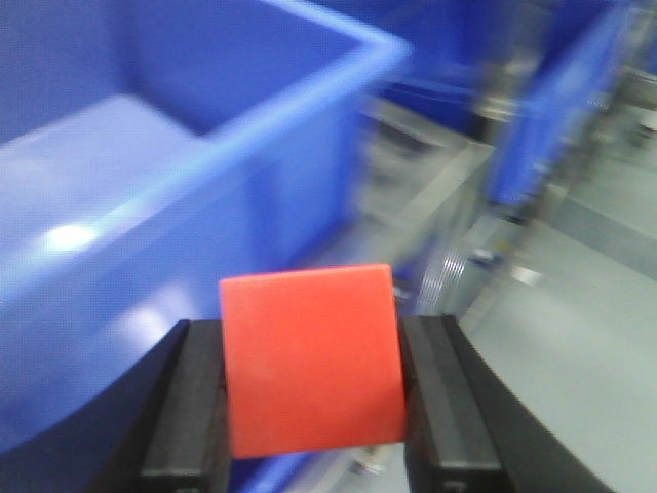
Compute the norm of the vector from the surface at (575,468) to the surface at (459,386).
Roughly 2.4 cm.
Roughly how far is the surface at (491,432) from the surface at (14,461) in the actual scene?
Roughly 6.8 cm.
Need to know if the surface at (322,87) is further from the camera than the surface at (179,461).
Yep.
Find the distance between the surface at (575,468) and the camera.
Roughly 6.9 cm.
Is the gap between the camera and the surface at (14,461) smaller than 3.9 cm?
Nope.
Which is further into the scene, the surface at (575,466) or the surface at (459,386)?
The surface at (459,386).
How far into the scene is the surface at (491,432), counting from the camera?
Roughly 7.8 cm.
